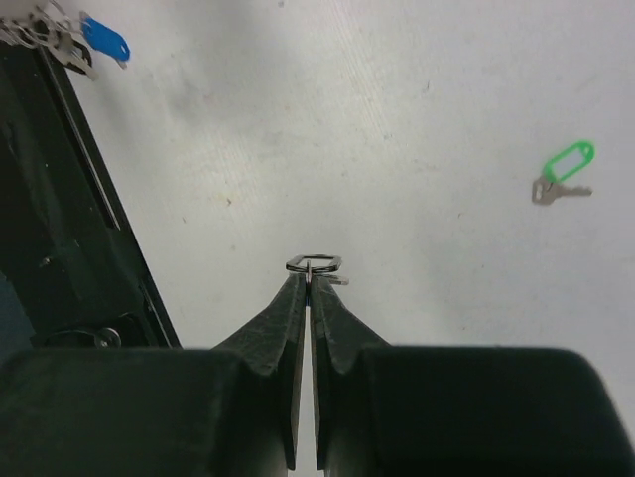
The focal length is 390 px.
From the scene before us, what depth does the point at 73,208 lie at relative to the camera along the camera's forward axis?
403mm

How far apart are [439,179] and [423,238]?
57 mm

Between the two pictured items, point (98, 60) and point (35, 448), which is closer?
point (35, 448)

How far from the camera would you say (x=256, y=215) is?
15.14 inches

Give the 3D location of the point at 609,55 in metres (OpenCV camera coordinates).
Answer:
(0.257, -0.159, 0.337)

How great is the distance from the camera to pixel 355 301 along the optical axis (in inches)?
15.25

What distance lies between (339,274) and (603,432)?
0.36 m

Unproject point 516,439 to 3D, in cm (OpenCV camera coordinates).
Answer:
(1.5, 1.5, 2.9)

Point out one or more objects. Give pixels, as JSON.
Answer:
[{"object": "small dark loop-headed key", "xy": [316, 264]}]

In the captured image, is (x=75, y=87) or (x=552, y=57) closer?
(x=552, y=57)

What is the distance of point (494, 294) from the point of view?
37.4 centimetres

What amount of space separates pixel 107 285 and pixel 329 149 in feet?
0.90

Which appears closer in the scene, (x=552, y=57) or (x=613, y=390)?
(x=552, y=57)

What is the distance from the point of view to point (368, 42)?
354 mm

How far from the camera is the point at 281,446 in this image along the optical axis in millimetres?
68

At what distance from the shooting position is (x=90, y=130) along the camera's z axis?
39.1 centimetres

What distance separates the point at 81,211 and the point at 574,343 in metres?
0.51

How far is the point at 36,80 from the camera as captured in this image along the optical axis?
1.272 ft
